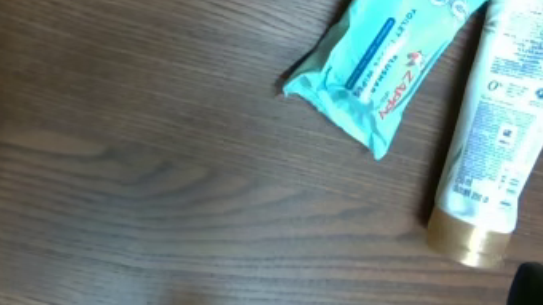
Prompt: I want to know how far point (438, 157) is from the camera. Report lengths in centimeters.
Response: 36 cm.

Prompt: Estimate how far point (318, 202) lies from point (304, 128) in the physical scene. Report lengths in centimeters.
Response: 5 cm.

Prompt: What's the depth of point (67, 299) in this frame? Report lengths in centimeters.
Response: 36 cm.

Prompt: What's the spatial distance between point (11, 122) and point (438, 157)? Report lengths in centimeters.
Response: 29 cm.

Prompt: please estimate depth for point (511, 71)
Report lengths in centimeters.
Response: 32 cm.

Prompt: Distance of point (435, 232) from the lens? Report lengths in centimeters.
Response: 34 cm.

Prompt: Find the depth of point (318, 202). Report lengths in centimeters.
Response: 36 cm.

Prompt: Between point (67, 299) and point (511, 71), what's the distance? Report lengths in centimeters.
Response: 33 cm.

